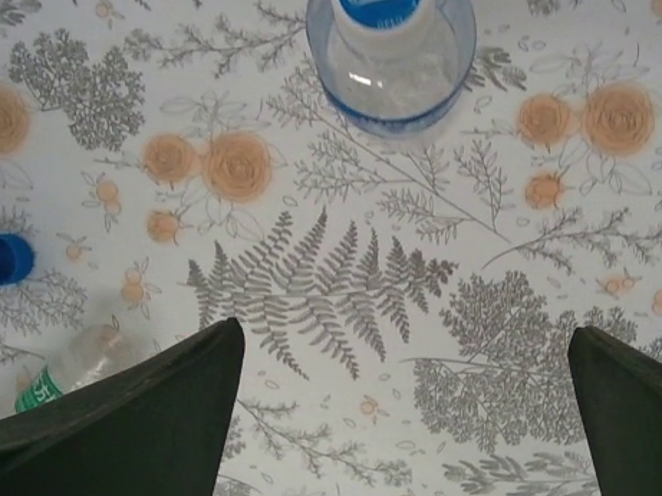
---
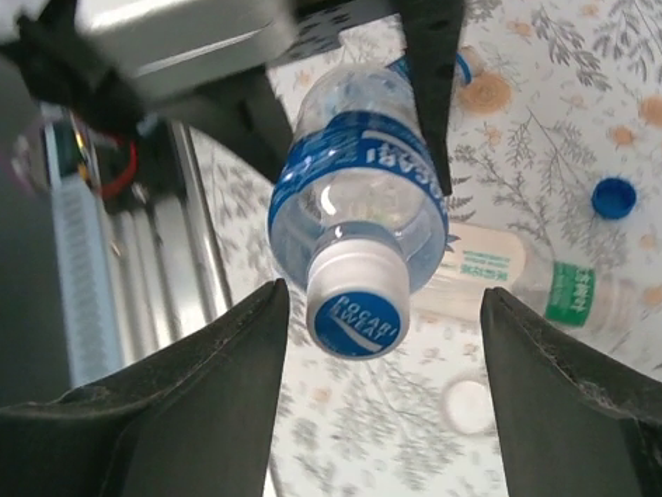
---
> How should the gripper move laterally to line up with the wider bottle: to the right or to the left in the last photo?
right
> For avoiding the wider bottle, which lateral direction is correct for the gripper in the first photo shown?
right
